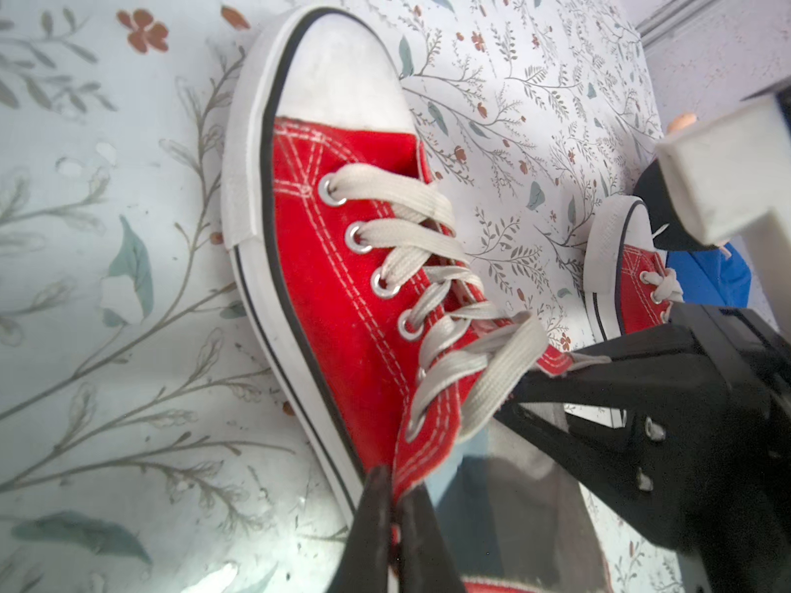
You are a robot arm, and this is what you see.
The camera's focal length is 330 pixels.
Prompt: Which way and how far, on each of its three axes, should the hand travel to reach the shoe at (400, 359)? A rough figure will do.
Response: 1 millimeter to the left, 14 millimeters up, 35 millimeters forward

